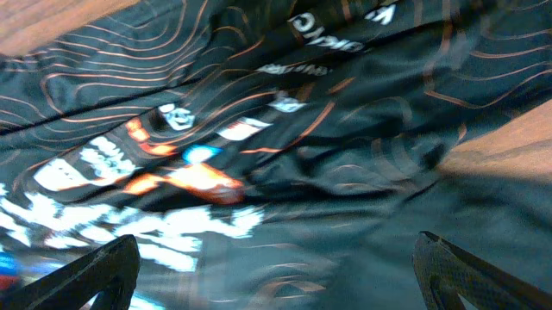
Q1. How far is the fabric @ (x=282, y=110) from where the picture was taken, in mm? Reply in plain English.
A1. The distance between the lens and the fabric is 218 mm.

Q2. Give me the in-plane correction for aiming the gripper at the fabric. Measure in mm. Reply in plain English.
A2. To center the fabric on the tool axis, the gripper moves 6 mm to the right and 11 mm up.

